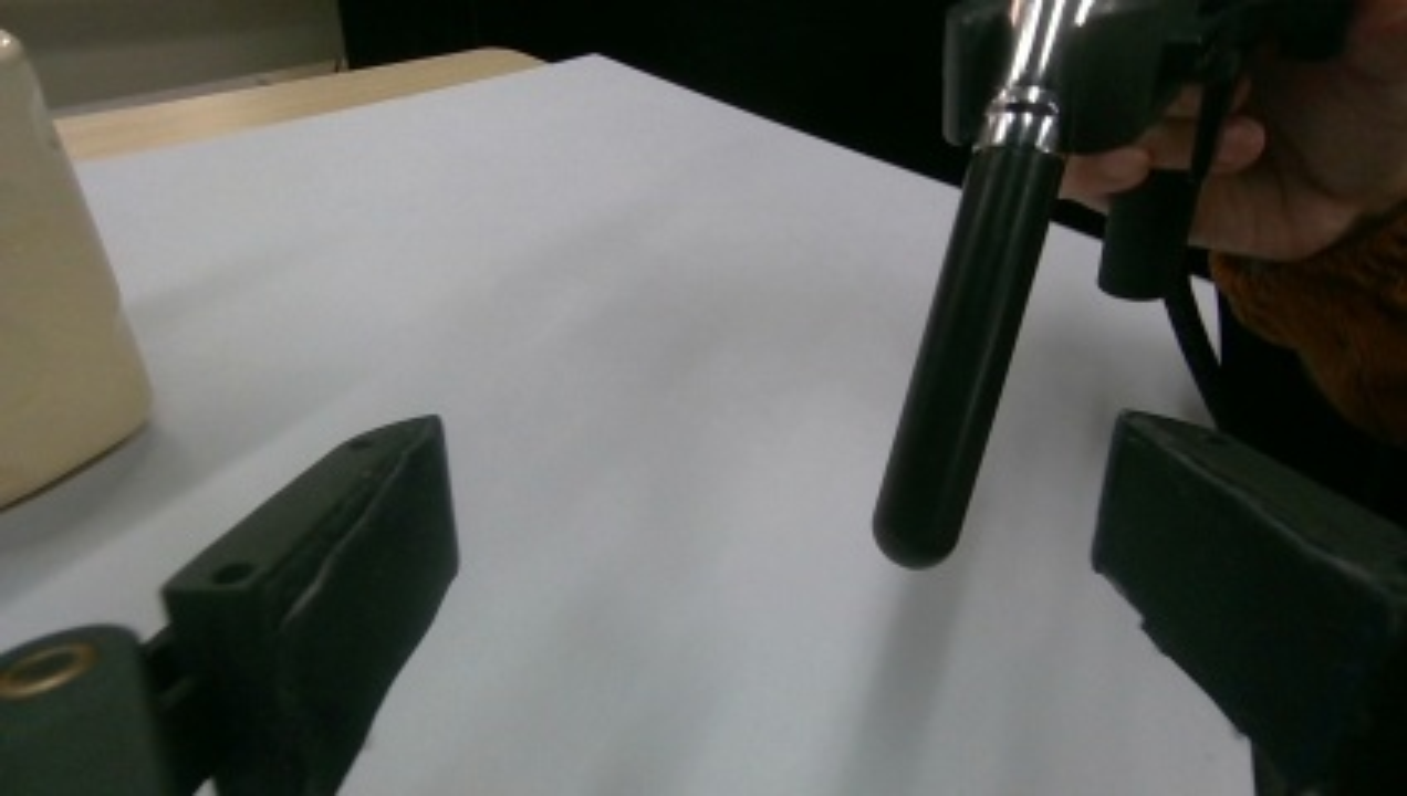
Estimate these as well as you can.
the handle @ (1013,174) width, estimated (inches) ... 0.6
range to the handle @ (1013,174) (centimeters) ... 12.3
